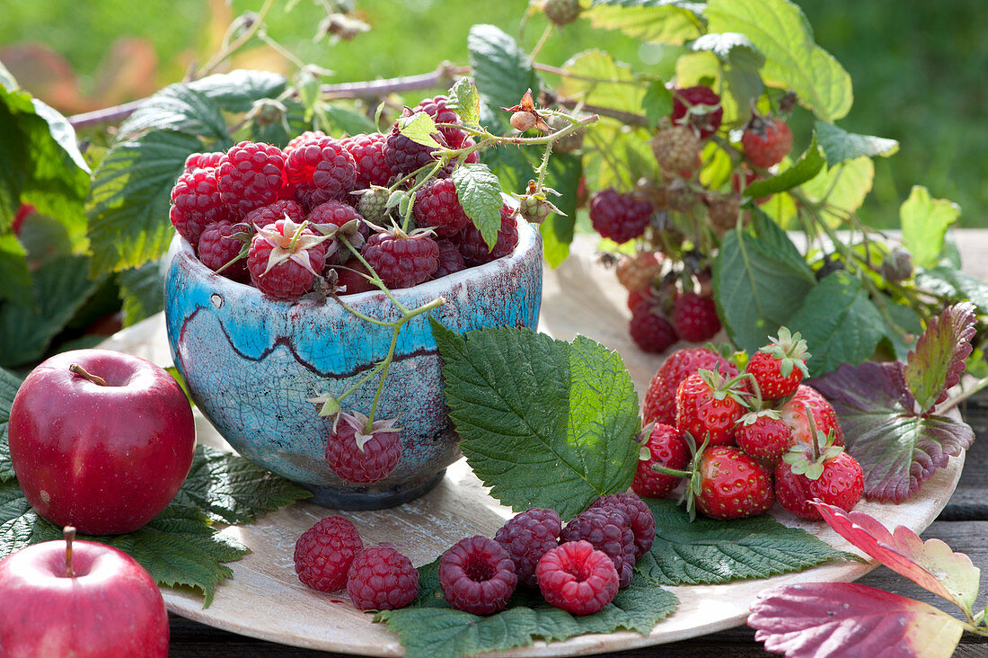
1. Determine the physical width of the red apple at x=101, y=440. Tell me briefly.
Looks like 2 in.
2. Length of the blue glazed pottery bowl (longest side)? Tell me briefly.
Probably 4 in.
3. If you measured straight from the red apple at x=101, y=440 to the blue glazed pottery bowl at x=331, y=355 with a ruler, what would you get? Tell me briefly.
I get 3 in.
